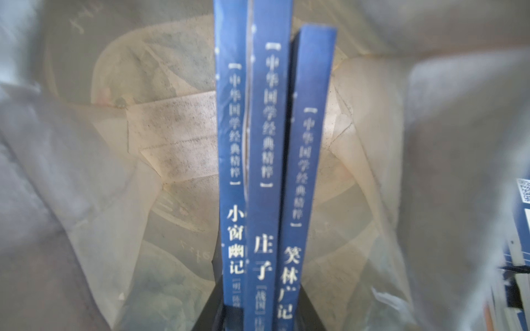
In the left-right direction, the blue book at (304, 160) is displaced from the claw by 0.013 meters right.
Compared with the fingertips, the navy book at (227, 47) sits off to the side by 0.009 meters left.
